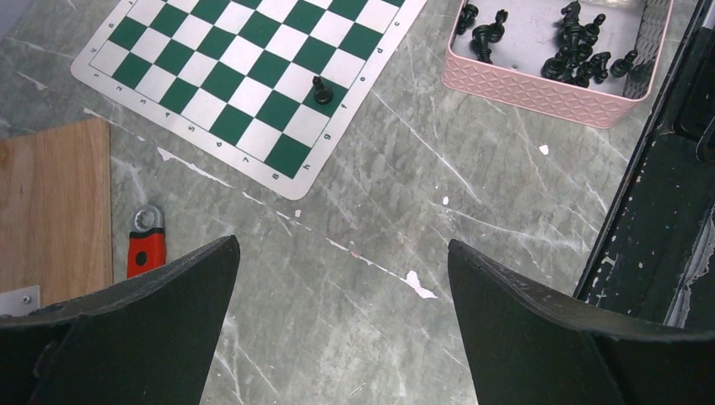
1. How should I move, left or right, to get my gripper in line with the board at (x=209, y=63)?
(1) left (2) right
(1) left
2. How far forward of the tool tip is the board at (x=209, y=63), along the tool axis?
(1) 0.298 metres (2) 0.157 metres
(1) 0.298 metres
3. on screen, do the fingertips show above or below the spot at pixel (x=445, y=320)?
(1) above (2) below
(1) above
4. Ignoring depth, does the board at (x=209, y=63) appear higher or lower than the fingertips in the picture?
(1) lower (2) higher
(2) higher
